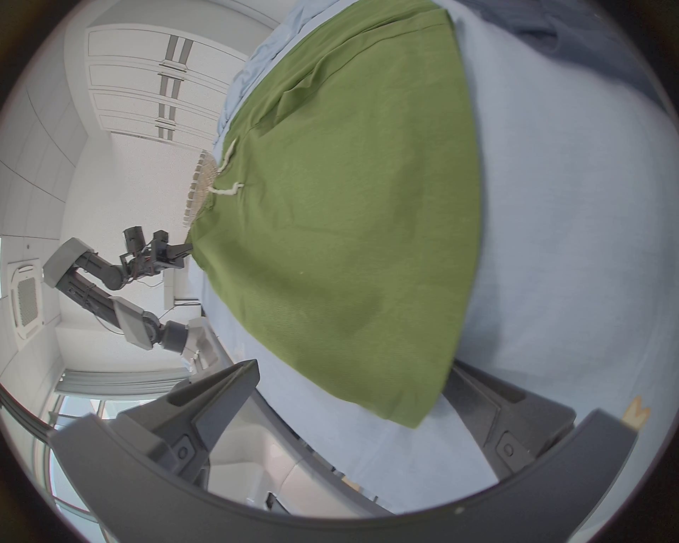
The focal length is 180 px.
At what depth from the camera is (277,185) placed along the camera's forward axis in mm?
146

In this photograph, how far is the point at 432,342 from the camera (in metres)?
0.061

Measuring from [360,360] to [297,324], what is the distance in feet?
0.130

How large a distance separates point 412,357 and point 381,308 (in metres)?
0.024

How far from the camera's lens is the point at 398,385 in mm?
65

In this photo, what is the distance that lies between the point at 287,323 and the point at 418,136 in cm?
11.5

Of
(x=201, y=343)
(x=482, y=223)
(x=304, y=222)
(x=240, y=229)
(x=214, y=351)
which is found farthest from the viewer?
(x=201, y=343)

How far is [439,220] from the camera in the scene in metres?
0.061

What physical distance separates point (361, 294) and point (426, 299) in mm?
31

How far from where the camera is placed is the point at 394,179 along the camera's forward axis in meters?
0.073

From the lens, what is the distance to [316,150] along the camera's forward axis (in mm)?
112

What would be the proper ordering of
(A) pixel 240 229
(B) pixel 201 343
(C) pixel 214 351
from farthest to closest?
(B) pixel 201 343, (C) pixel 214 351, (A) pixel 240 229

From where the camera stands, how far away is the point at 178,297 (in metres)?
2.307

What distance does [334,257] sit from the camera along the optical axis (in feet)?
0.323

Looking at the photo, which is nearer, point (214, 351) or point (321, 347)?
point (321, 347)

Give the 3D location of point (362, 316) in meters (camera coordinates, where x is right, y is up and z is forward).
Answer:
(0.011, -0.020, 0.081)

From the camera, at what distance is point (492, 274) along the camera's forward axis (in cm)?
5.0

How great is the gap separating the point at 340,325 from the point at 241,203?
197mm

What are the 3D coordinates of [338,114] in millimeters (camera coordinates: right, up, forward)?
(1, 105, 99)

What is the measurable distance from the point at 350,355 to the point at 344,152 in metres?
0.108

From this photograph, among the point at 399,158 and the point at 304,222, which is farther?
the point at 304,222

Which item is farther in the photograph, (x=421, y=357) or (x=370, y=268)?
(x=370, y=268)

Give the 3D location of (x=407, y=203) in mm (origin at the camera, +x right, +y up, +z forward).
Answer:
(29, 29, 71)
